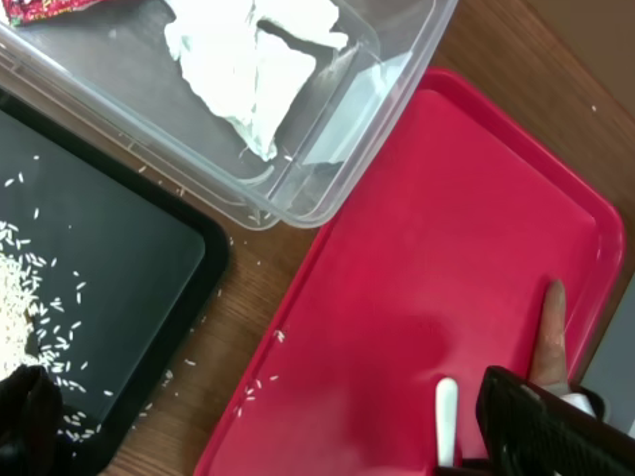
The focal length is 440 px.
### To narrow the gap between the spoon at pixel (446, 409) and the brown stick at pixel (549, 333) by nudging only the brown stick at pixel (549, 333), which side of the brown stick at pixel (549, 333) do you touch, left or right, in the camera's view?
right

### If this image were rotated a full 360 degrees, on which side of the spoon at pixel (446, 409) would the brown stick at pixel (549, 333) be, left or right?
right

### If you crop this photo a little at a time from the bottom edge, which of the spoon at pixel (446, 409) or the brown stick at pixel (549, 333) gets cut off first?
the spoon

